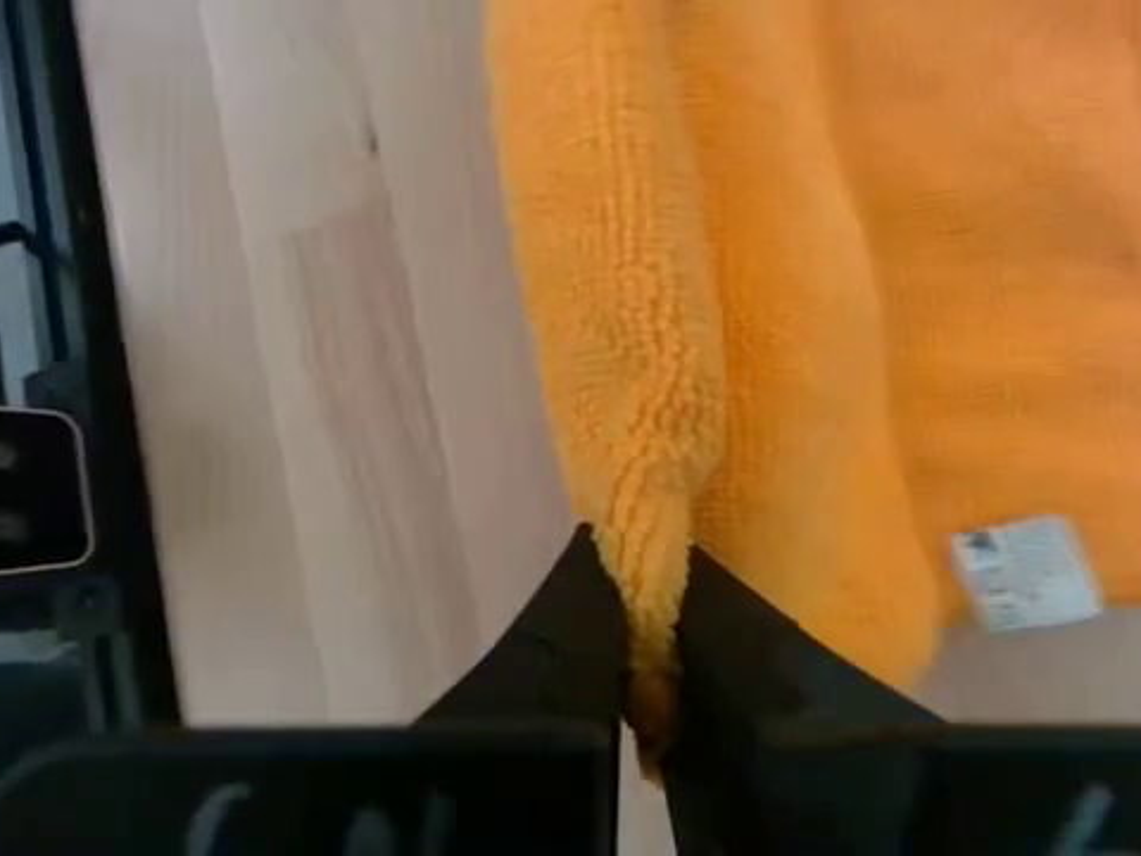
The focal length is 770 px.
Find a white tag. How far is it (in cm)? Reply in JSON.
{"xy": [1023, 571], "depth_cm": 15.7}
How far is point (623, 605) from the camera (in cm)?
8.0
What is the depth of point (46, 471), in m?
0.203
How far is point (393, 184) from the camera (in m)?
0.212
